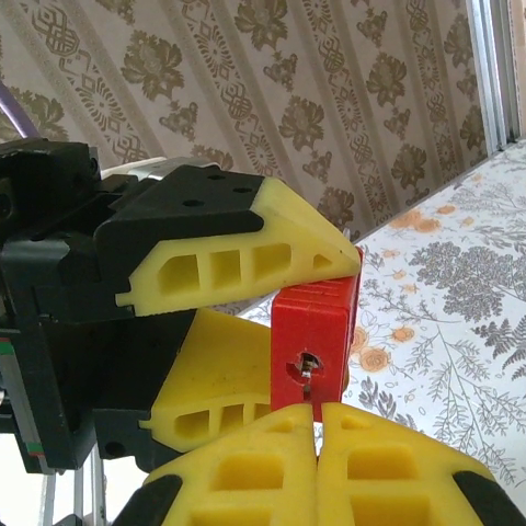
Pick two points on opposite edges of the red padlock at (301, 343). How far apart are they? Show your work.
Real size ≈ 2.1 cm
Edge pixels: (271, 340), (348, 348)
Size in the image = √((348 − 271)² + (348 − 340)²) = 77 px
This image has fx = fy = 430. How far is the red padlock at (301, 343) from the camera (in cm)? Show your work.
Distance = focal length × real size / size in the image = 430 × 2.1 / 77 = 11.7 cm
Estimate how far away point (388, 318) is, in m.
0.445
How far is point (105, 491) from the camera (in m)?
0.394
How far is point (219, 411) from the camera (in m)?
0.127
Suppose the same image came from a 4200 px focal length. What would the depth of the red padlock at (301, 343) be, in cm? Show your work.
Distance = focal length × real size / size in the image = 4200 × 2.1 / 77 = 114.5 cm
